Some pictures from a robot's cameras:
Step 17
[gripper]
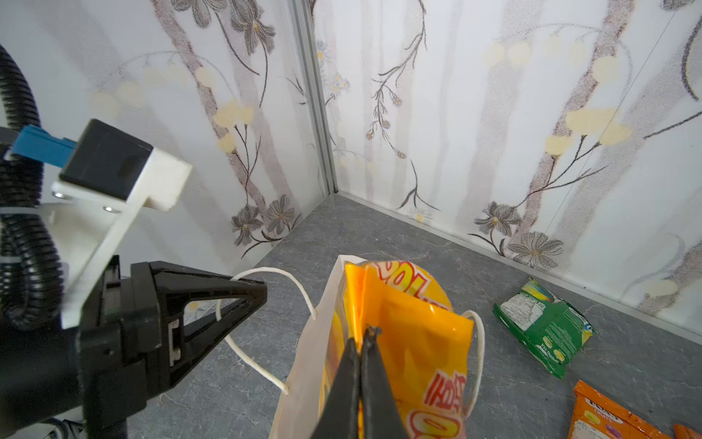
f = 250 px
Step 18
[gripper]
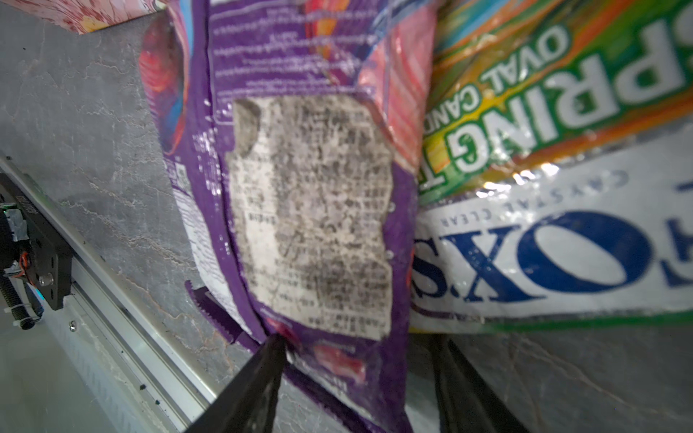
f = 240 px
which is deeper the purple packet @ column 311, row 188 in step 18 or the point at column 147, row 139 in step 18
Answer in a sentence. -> I think the point at column 147, row 139 in step 18.
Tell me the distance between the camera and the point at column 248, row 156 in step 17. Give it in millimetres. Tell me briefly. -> Maybe 576 millimetres.
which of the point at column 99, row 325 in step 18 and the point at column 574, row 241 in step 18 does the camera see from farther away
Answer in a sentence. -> The farther one is the point at column 99, row 325 in step 18.
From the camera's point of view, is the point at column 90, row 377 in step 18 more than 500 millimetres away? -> No
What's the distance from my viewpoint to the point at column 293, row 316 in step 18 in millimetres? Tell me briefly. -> About 74 millimetres.
